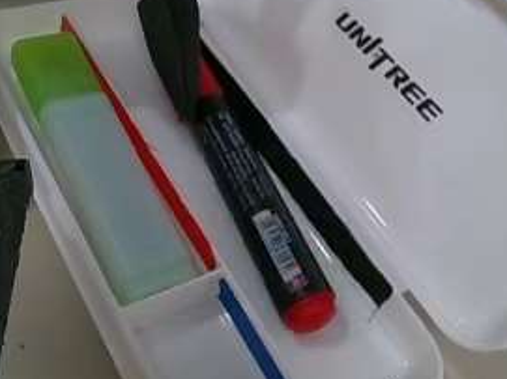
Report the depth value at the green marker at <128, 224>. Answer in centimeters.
The depth is 23.7cm.
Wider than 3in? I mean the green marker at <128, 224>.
No
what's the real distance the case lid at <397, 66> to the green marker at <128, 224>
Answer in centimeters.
Approximately 11.1cm.
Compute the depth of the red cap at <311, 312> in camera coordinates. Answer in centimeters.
23.5cm or so.
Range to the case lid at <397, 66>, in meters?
0.266m, roughly.
